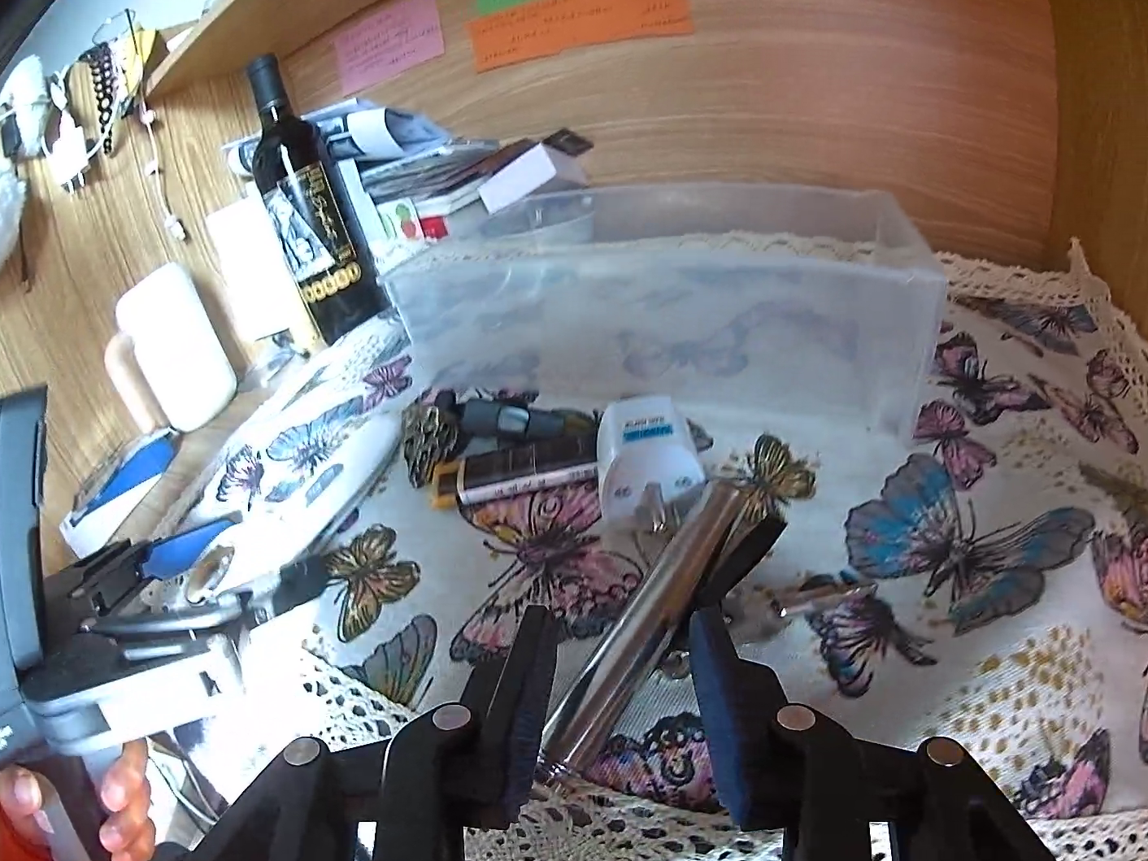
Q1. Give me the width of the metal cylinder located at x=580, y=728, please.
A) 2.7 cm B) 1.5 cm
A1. B

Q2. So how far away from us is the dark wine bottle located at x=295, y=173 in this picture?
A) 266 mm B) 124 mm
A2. A

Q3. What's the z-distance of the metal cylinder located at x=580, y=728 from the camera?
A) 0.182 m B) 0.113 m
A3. B

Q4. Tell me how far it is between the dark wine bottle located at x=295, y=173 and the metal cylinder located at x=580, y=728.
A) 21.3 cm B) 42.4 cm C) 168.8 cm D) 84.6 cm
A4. B

